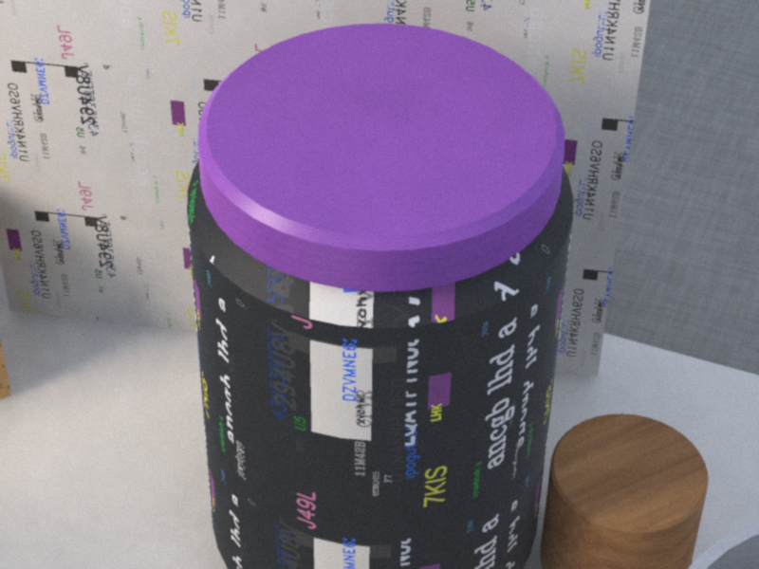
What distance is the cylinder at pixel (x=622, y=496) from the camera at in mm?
425 millimeters
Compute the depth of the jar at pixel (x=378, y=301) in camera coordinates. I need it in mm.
356 millimeters
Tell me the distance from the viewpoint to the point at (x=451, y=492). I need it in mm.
396 millimeters
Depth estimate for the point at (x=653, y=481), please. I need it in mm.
428 millimeters
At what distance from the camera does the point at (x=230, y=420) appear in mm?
398 millimeters
